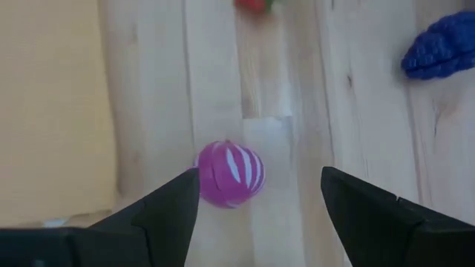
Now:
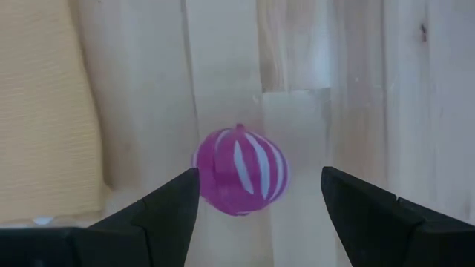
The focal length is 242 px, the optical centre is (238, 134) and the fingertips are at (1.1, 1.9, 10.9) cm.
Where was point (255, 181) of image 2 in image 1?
[243, 178]
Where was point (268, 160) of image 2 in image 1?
[250, 162]
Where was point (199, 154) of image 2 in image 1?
[199, 157]
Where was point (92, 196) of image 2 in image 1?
[106, 196]
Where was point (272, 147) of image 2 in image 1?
[253, 153]
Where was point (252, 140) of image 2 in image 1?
[239, 148]
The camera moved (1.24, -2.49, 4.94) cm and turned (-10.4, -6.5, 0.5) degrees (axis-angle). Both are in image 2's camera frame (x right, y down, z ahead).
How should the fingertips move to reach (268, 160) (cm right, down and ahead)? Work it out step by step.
Same point in image 1: (250, 162)
Lens distortion: small
Without the rotation = (250, 162) rotated by (10.4, 6.5, -0.5) degrees = (278, 118)
Parallax in y = 118 - 160 = -42 px
Pixels from centre = 118 - 134 = -16 px
Depth = (focal length * move down - pixels from centre * move ahead) / parallax = (242 * (-2.49) - (-16) * 4.94) / (-42) = (-602.58 - (-79.04)) / (-42) = -523.54 / (-42) = 12.5 cm
Right of the camera = (x - centre x) * depth / focal length = (268 - 238) * 12.5 / 242 = 1.5 cm
Down from the camera = (y - centre y) * depth / focal length = (160 - 134) * 12.5 / 242 = 1.3 cm
Offset = (right, down, depth) - fingertips = (1.5, 1.3, 12.5) - (1.1, 1.9, 10.9) = (0.4, -0.6, 1.6) cm
Is that point where the fingertips would close? no
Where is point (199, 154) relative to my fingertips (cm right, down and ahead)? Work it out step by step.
Same point in image 1: (199, 157)
Lens distortion: small
Without the rotation = (199, 157) rotated by (10.4, 6.5, -0.5) degrees = (227, 113)
Parallax in y = 113 - 154 = -41 px
Pixels from centre = 113 - 134 = -21 px
Depth = (focal length * move down - pixels from centre * move ahead) / parallax = (242 * (-2.49) - (-21) * 4.94) / (-41) = (-602.58 - (-103.74)) / (-41) = -498.84 / (-41) = 12.2 cm
Right of the camera = (x - centre x) * depth / focal length = (199 - 238) * 12.2 / 242 = -2.0 cm
Down from the camera = (y - centre y) * depth / focal length = (154 - 134) * 12.2 / 242 = 1.0 cm
Offset = (right, down, depth) - fingertips = (-2.0, 1.0, 12.2) - (1.1, 1.9, 10.9) = (-3.1, -0.9, 1.3) cm
Is that point where the fingertips would close? maybe
